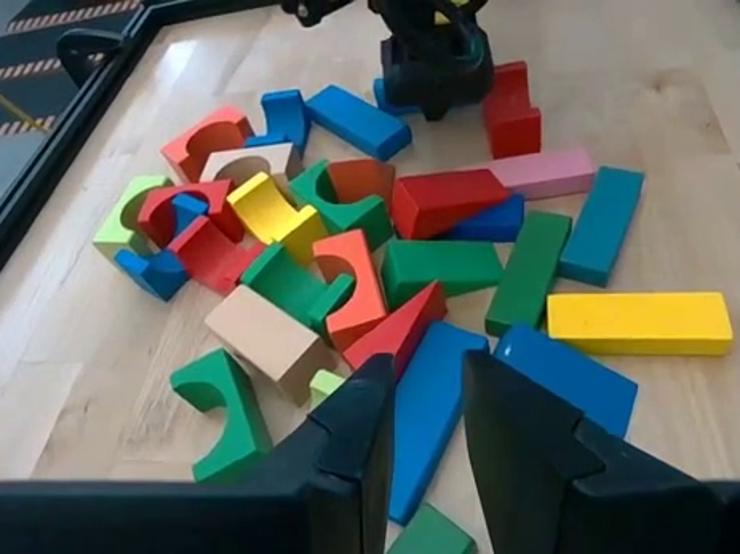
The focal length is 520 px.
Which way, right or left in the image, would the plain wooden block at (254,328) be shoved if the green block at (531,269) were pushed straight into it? left
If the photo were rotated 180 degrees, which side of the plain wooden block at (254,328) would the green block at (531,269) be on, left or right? left
